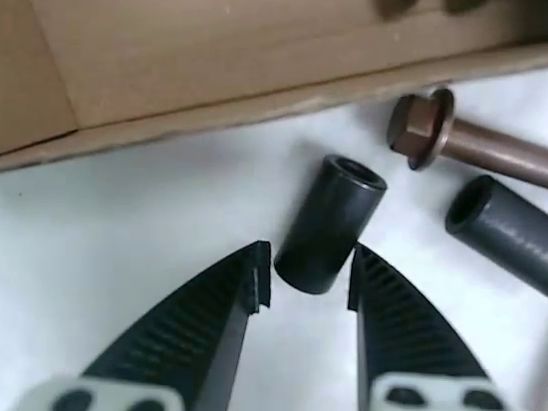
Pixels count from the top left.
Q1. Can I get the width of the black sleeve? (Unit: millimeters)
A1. 18 mm.

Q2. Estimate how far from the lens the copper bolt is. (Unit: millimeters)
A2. 108 mm.

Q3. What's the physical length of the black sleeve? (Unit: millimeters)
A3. 39 mm.

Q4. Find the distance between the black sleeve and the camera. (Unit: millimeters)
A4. 117 mm.

